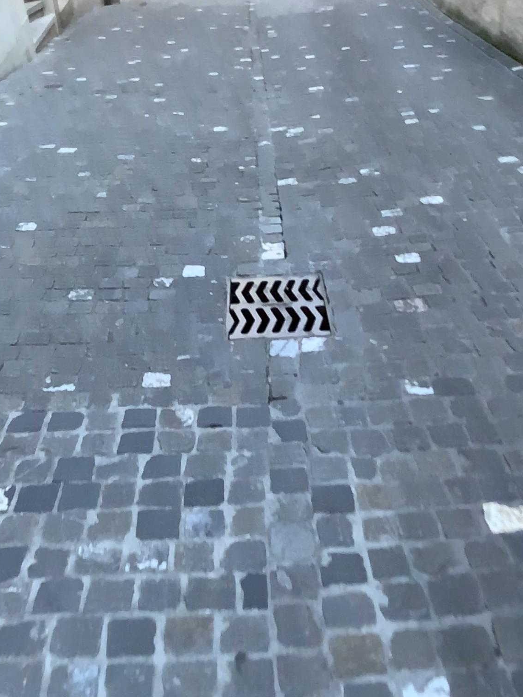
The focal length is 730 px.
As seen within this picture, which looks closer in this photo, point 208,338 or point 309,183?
point 208,338

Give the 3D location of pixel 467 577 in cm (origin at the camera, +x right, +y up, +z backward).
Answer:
(44, -49, -157)

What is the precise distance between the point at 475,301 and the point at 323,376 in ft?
2.36

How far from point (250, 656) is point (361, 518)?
0.46 m

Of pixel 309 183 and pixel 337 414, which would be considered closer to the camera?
pixel 337 414

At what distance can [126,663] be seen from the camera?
4.61 ft

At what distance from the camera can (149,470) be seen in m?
1.92

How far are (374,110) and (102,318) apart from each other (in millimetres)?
3101

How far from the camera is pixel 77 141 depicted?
4757 millimetres

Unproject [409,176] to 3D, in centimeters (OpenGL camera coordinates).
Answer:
(77, 89, -385)

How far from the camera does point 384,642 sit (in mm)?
1437

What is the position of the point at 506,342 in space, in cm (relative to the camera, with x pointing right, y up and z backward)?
(78, 2, -238)

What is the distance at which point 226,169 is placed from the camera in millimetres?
4176

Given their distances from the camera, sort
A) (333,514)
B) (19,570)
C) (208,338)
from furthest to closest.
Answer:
(208,338), (333,514), (19,570)

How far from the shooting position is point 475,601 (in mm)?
1509

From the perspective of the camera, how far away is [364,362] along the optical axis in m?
2.33

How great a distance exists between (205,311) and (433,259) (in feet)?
3.14

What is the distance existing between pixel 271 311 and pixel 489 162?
75.6 inches

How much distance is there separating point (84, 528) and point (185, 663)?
46 centimetres

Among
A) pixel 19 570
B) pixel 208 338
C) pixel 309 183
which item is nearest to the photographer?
pixel 19 570

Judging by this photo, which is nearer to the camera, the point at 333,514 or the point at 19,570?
the point at 19,570

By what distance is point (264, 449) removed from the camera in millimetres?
1989

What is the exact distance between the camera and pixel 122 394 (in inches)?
88.0
